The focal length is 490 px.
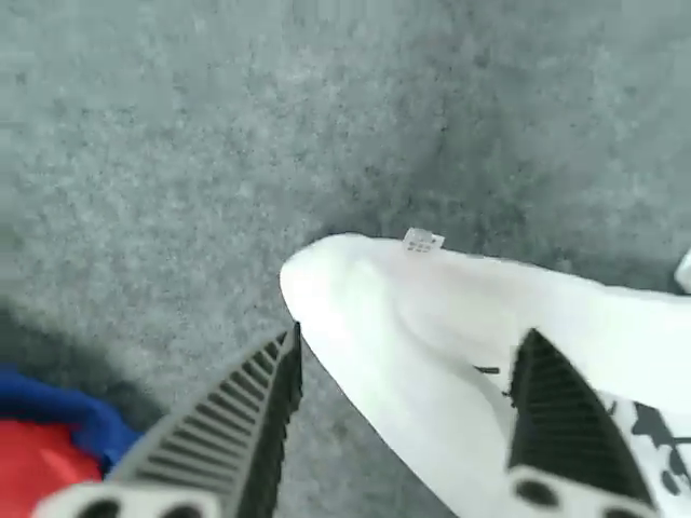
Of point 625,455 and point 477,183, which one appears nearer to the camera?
point 625,455

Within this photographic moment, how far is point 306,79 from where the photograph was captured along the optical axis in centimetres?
22.4

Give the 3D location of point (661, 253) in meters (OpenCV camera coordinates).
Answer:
(0.150, -0.003, 0.231)

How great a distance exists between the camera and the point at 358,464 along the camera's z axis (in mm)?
220

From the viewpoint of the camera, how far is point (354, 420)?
0.725 ft

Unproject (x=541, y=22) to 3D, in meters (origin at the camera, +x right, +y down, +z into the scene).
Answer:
(0.093, -0.112, 0.231)

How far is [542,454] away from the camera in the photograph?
85 millimetres

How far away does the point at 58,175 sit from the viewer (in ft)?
0.712

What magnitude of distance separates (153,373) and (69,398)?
0.033m

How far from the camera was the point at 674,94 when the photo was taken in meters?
0.234

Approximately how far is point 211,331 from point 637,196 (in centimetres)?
20.8

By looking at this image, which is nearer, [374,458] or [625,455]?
[625,455]

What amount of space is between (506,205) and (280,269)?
0.109 metres

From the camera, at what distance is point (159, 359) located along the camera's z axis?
21.7 centimetres

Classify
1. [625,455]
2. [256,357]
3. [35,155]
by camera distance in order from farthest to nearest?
[35,155] → [256,357] → [625,455]

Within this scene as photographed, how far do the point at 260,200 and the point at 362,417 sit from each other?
109 millimetres

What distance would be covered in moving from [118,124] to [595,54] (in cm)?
22.4

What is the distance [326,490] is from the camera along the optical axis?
21.9 centimetres

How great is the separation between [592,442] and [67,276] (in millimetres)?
211

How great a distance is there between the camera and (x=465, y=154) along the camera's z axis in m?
0.227

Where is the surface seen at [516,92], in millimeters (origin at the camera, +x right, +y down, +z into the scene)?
(81, -78, 229)

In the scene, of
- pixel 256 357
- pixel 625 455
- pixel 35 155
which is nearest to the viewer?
pixel 625 455

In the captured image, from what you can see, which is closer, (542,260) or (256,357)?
(256,357)
